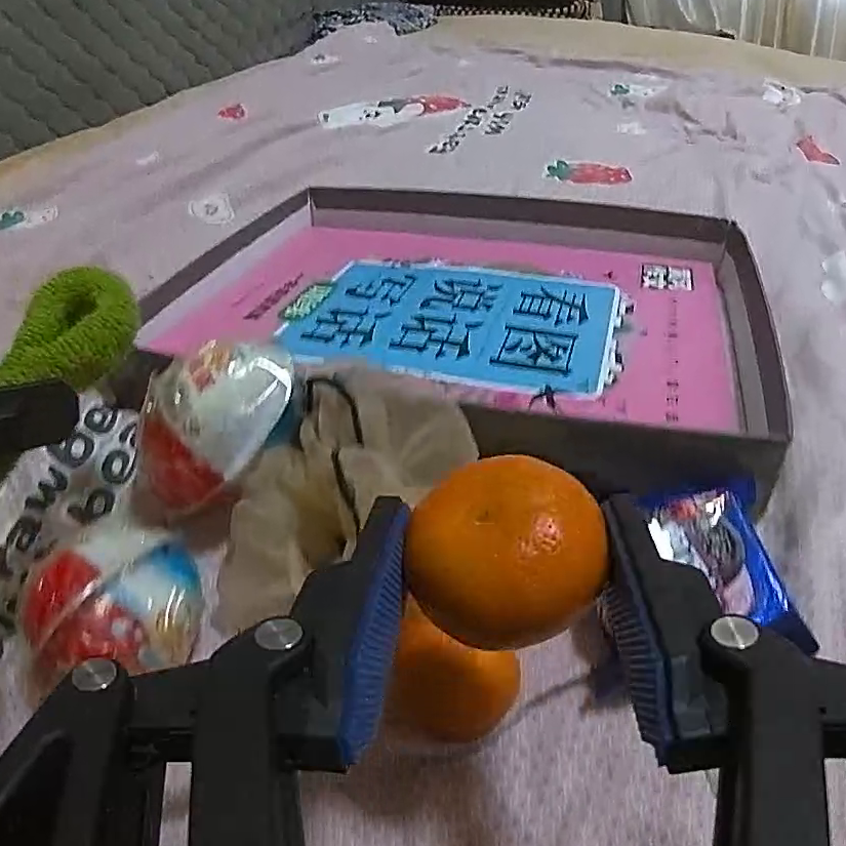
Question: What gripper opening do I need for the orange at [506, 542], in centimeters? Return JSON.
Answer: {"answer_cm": 3.5}

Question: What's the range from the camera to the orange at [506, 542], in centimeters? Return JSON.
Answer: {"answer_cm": 10.0}

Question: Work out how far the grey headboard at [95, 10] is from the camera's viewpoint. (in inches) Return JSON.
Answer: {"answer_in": 28.1}

